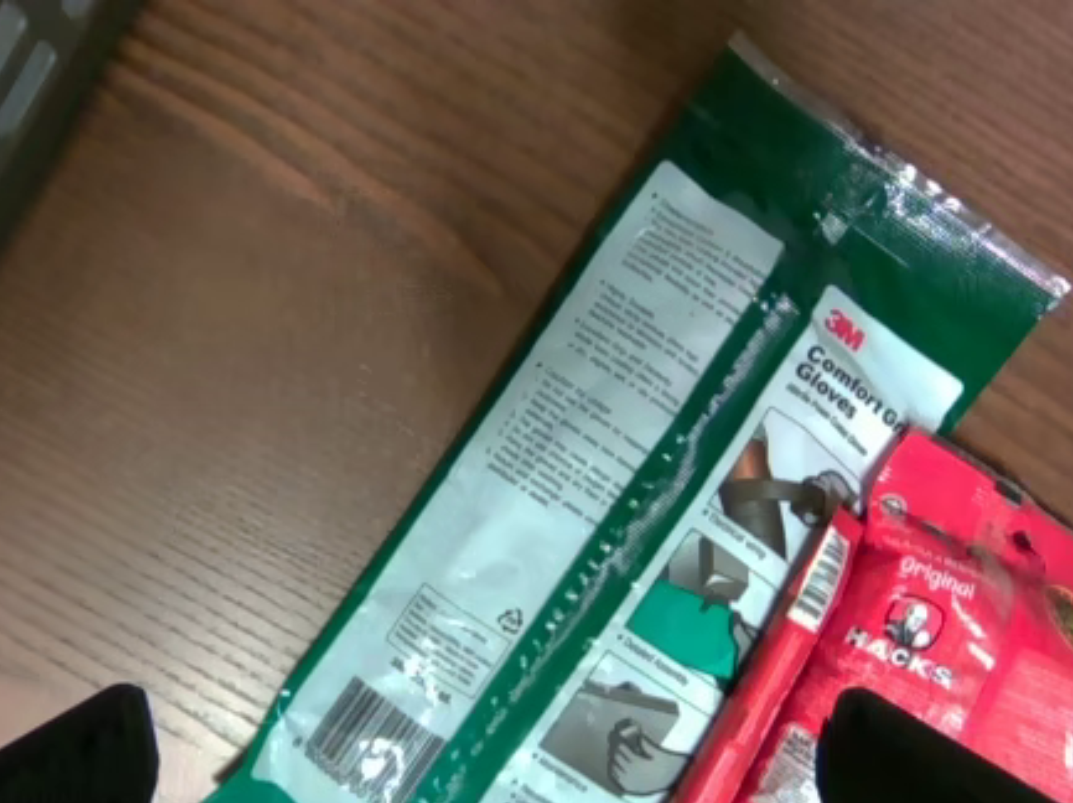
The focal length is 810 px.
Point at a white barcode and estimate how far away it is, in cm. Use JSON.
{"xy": [372, 747], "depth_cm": 25.8}
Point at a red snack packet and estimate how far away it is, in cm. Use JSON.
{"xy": [985, 620], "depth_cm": 24.8}
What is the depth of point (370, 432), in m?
0.271
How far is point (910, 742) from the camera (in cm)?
7.7
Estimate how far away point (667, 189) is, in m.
0.264
